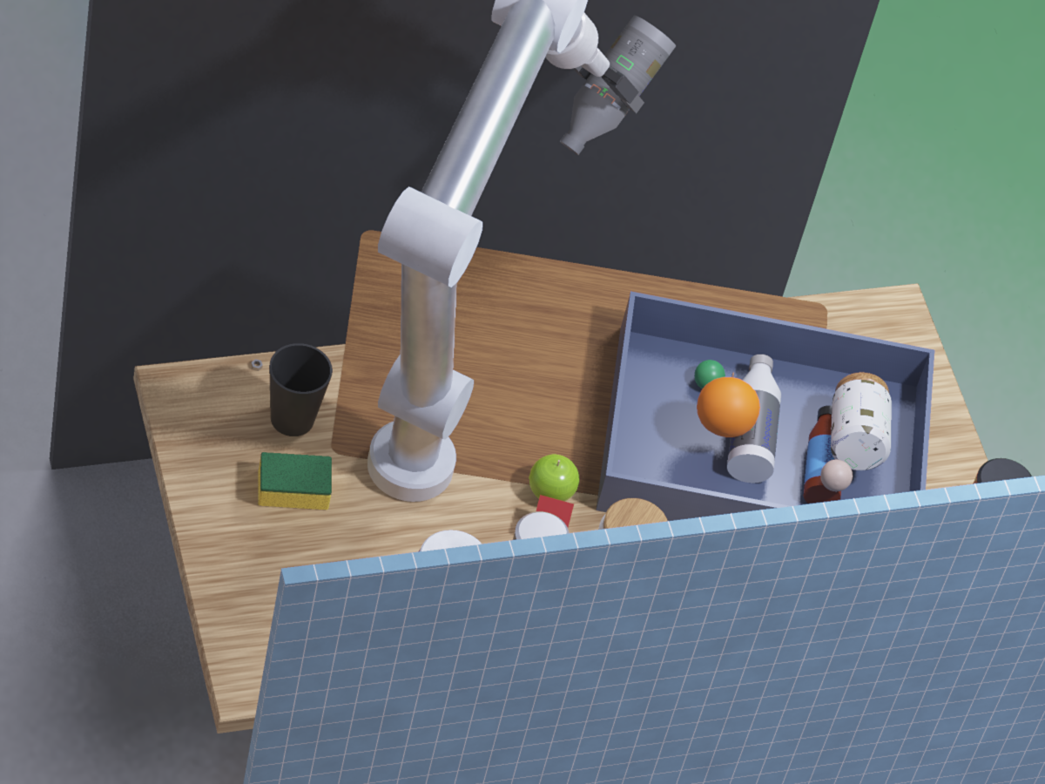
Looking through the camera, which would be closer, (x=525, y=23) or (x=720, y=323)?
(x=525, y=23)

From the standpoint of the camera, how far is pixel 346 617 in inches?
155.74

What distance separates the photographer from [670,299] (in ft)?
15.688

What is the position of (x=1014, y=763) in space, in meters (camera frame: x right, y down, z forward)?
(0.610, 0.460, 4.610)

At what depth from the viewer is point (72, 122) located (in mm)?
5817

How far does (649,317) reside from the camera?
480.5 cm

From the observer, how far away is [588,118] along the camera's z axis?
4.735m

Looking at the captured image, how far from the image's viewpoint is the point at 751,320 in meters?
4.785

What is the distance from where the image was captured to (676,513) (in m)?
4.636

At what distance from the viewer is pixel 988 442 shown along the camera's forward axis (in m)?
5.703

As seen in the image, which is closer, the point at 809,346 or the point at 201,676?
the point at 809,346

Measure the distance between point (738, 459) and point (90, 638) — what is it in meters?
1.077

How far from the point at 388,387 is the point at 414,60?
0.574m

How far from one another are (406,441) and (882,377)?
0.679 meters

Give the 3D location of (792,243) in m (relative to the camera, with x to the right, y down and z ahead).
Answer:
(0.393, -0.216, 5.414)

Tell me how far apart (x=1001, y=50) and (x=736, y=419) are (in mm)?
1779

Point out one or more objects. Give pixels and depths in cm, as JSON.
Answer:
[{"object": "sponge", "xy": [294, 481], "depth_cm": 456.2}, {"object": "bottle", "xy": [763, 435], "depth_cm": 468.6}]
